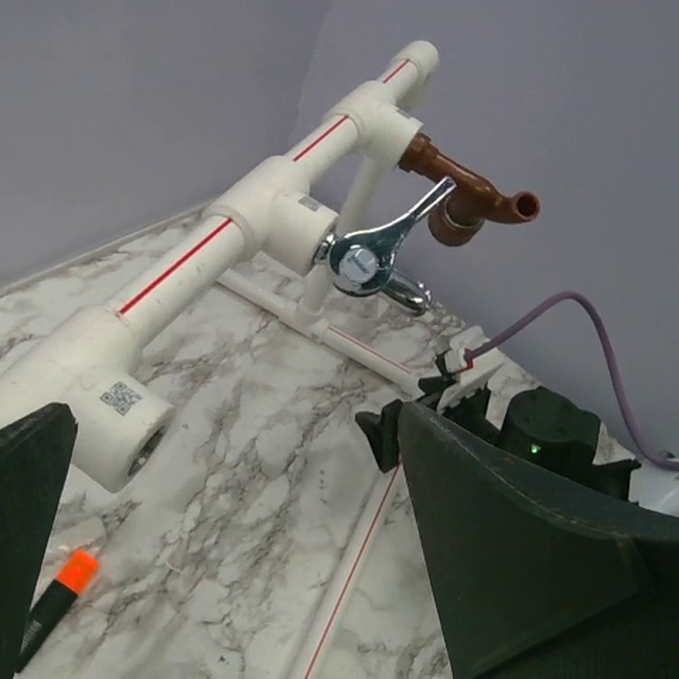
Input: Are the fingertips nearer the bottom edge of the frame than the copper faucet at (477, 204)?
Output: yes
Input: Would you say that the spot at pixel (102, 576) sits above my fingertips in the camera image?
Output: no
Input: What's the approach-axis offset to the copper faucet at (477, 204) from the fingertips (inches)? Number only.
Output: 9.4
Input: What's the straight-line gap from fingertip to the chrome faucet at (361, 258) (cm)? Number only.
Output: 12.4
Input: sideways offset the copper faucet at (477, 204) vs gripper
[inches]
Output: right 6.2
